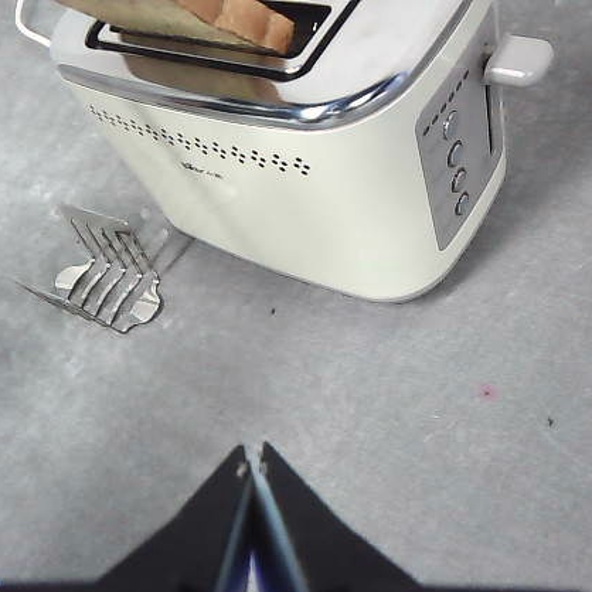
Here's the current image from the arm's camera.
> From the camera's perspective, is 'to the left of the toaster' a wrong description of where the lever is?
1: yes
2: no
1
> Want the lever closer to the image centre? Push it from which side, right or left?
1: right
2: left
1
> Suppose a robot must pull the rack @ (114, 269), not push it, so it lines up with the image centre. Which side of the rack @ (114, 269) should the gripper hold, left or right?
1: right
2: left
1
